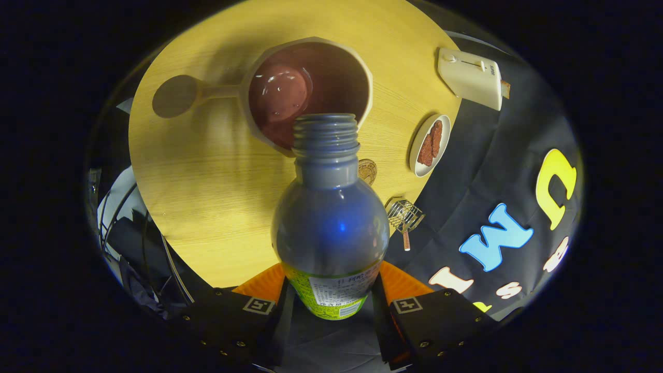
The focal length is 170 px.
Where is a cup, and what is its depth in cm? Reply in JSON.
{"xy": [311, 88], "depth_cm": 16.0}
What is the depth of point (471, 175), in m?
0.553
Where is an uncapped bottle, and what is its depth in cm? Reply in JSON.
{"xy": [330, 223], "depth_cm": 7.0}
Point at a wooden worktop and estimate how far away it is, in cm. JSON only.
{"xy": [197, 197], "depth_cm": 18.7}
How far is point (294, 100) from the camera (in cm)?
16.7
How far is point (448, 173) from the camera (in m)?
0.630
